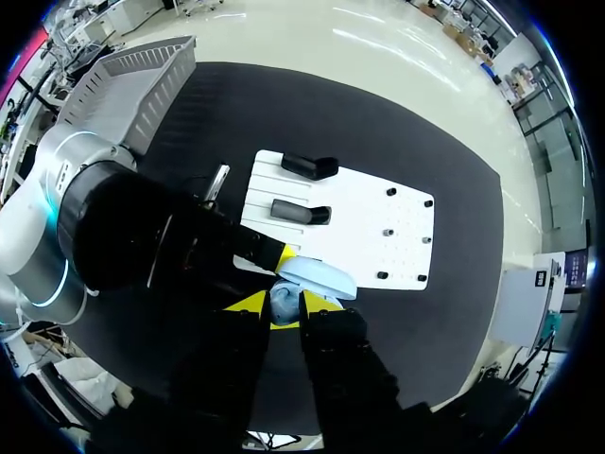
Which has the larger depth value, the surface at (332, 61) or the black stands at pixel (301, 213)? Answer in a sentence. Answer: Out of the surface at (332, 61) and the black stands at pixel (301, 213), the one further from the camera is the surface at (332, 61).
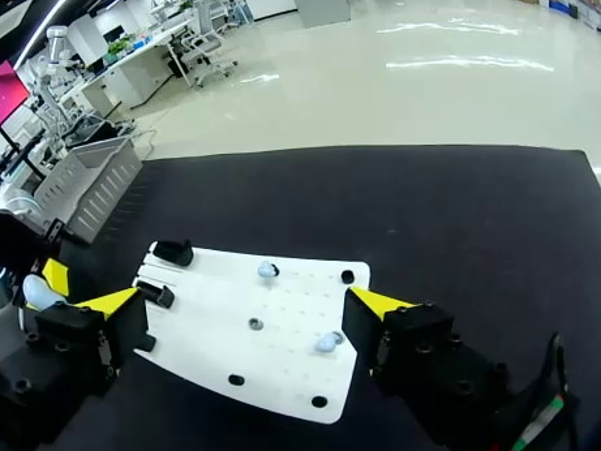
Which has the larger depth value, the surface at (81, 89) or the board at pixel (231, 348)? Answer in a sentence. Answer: Out of the surface at (81, 89) and the board at pixel (231, 348), the one further from the camera is the surface at (81, 89).
